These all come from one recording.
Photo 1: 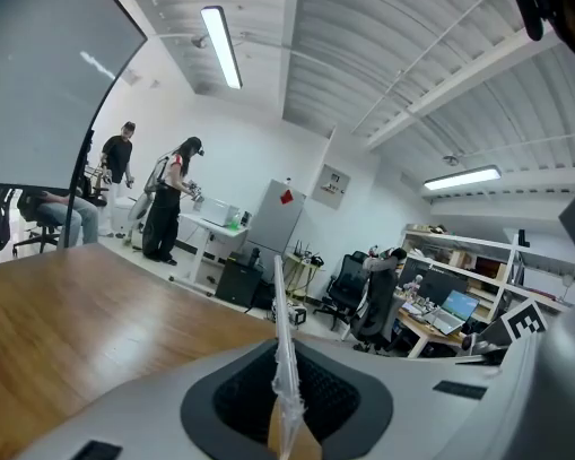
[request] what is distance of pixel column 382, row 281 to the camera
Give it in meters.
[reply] Approximately 1.44 m
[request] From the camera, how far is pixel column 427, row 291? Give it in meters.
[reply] Approximately 1.78 m
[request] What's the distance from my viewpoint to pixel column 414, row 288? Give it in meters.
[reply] Approximately 1.91 m
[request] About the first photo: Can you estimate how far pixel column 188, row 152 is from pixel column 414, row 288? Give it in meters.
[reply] Approximately 3.34 m
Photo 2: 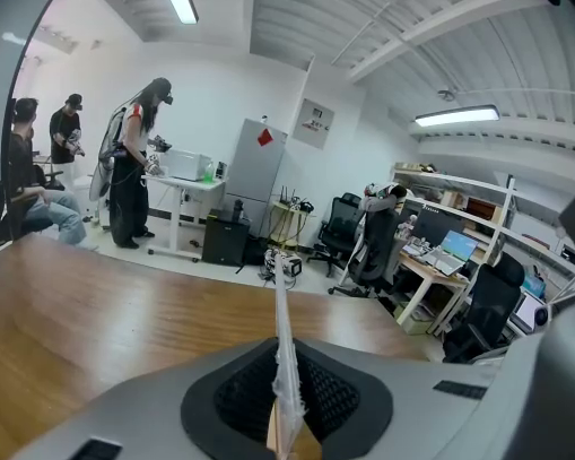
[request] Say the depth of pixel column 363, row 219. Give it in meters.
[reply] Approximately 2.63 m
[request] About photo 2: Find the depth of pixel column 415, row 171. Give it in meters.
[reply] Approximately 2.49 m
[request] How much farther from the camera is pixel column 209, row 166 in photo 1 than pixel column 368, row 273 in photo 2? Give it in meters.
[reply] 1.29 m
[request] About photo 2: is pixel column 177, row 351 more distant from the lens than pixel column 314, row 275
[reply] No
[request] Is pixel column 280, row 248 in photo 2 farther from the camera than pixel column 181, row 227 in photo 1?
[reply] No
